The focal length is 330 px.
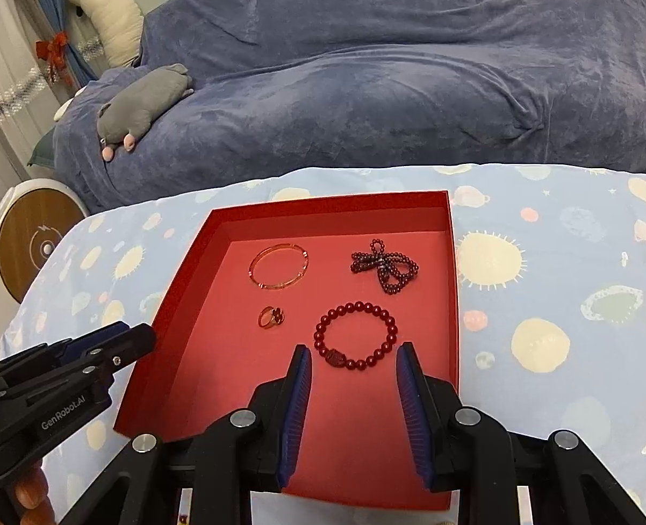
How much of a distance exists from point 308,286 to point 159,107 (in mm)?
1095

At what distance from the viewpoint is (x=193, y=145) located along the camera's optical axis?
879 mm

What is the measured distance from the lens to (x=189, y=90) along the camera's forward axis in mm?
1166

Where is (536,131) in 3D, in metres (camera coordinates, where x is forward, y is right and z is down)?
(0.629, 0.499, -0.320)

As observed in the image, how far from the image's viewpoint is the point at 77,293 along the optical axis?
420 mm

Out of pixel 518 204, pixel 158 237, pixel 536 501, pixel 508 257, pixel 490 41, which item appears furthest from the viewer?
pixel 490 41

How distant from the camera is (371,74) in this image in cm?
75.1

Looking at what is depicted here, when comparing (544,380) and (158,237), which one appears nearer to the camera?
(544,380)

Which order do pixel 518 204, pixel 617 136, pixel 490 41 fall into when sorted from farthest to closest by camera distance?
pixel 490 41 → pixel 617 136 → pixel 518 204

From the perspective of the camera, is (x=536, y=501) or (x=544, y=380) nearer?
(x=536, y=501)

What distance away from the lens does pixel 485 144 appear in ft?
2.313

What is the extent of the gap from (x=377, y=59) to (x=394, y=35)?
0.655 feet

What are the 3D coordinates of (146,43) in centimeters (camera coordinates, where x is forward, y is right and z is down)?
(121.3, -90.1, -108.2)

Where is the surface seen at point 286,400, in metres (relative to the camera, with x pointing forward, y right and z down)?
(0.089, -0.011, 0.039)

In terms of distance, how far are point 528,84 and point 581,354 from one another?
711 mm

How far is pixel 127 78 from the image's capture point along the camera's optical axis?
114.3cm

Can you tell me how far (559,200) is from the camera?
285 millimetres

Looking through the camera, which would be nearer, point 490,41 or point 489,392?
point 489,392

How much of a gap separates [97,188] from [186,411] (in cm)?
115.5

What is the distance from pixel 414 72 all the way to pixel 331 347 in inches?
28.87

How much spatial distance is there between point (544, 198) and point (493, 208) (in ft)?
0.213

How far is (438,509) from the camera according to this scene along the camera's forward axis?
0.148 m

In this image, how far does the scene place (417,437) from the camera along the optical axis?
0.259 ft
